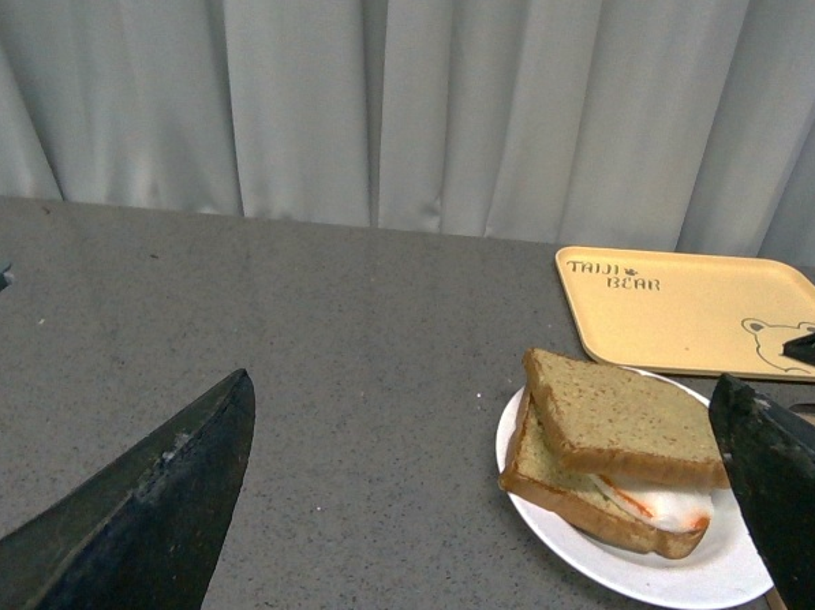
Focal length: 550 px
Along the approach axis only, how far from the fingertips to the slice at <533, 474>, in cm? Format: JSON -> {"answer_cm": 16.9}
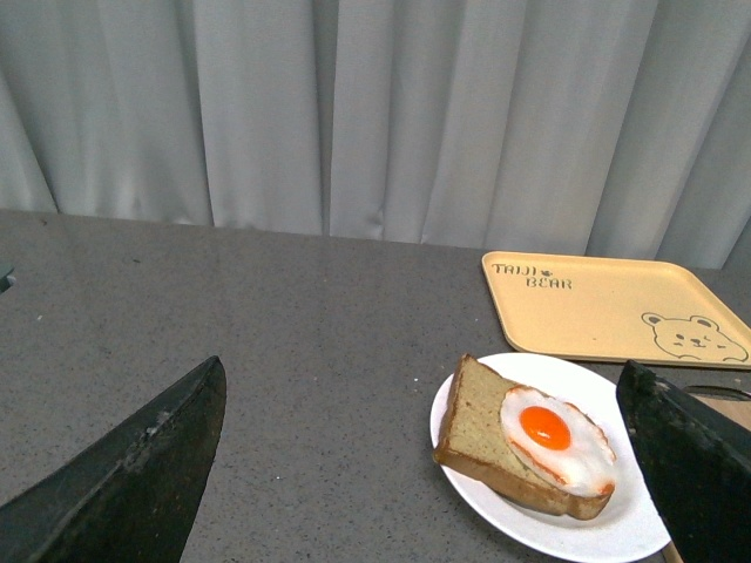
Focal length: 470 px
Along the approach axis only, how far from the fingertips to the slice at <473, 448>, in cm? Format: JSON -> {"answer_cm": 17.0}
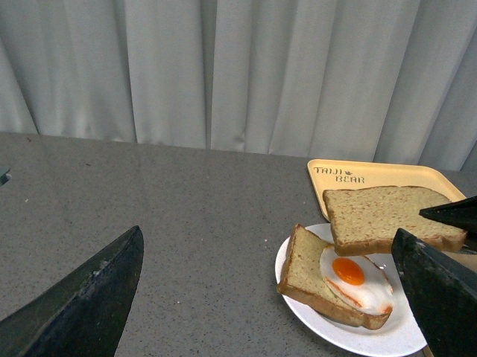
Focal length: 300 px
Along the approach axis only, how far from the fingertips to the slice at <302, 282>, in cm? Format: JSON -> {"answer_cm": 16.9}
